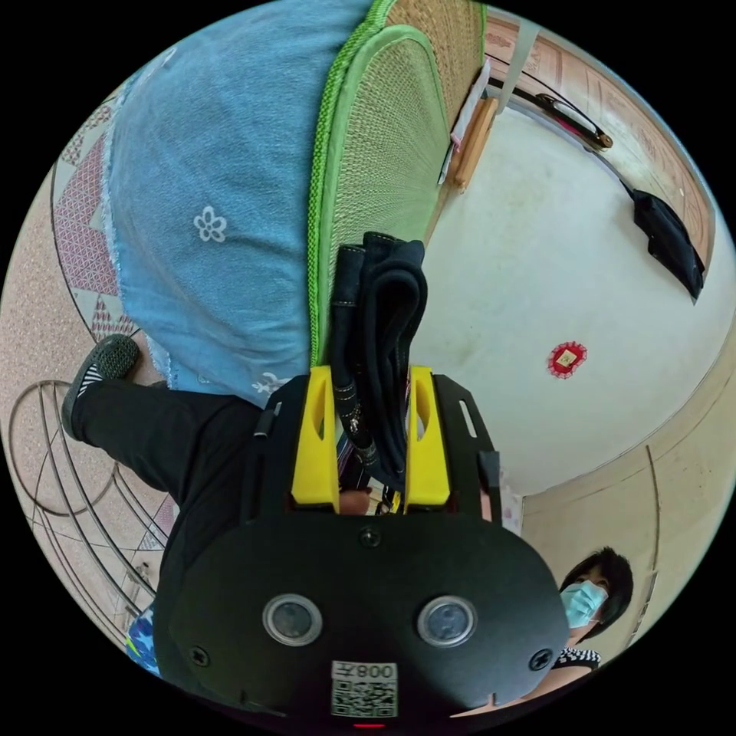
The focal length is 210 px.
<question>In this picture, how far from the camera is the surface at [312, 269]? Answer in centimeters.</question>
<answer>25.6 centimeters.</answer>
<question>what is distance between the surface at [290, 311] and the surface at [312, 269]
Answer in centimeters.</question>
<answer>8.4 centimeters.</answer>
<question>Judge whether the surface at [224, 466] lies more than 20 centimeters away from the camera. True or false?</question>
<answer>True.</answer>
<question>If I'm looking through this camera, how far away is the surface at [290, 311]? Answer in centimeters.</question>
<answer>31.2 centimeters.</answer>
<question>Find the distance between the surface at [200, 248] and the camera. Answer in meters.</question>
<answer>0.209 meters.</answer>
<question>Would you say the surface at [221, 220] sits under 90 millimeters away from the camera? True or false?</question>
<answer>False.</answer>
